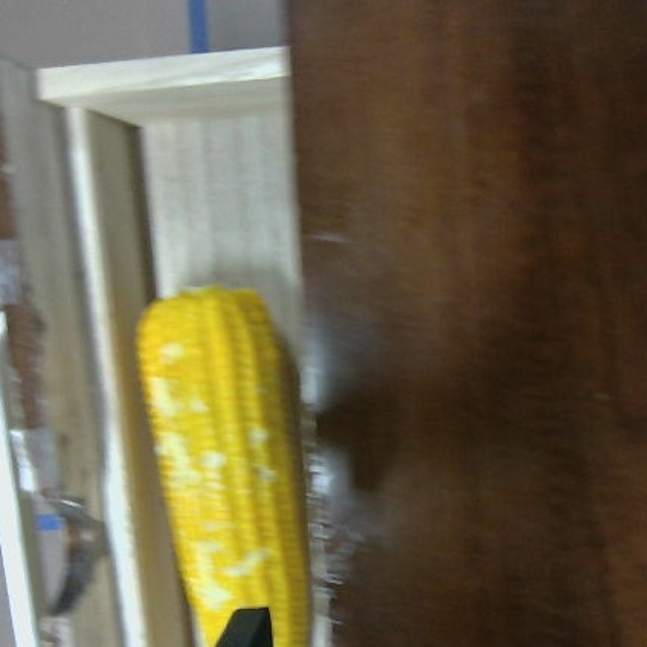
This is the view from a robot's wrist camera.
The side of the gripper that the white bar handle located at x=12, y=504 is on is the left.
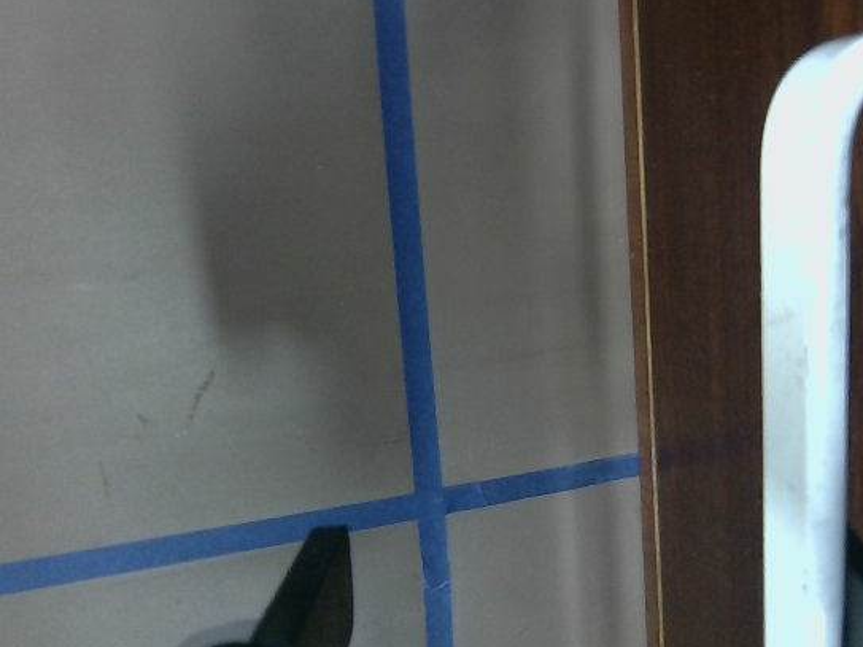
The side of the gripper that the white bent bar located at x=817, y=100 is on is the right.
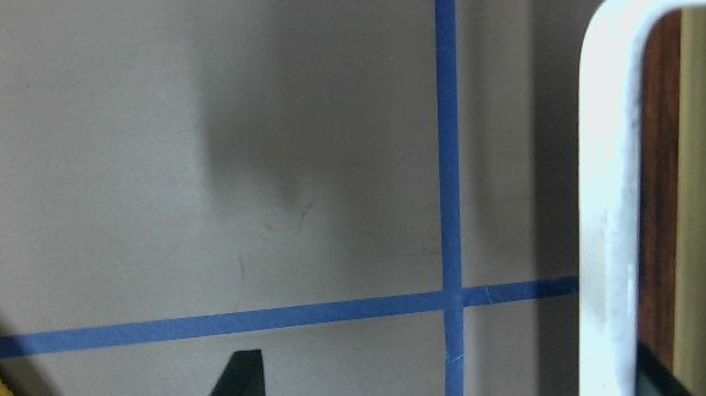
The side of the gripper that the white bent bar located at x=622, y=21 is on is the right.
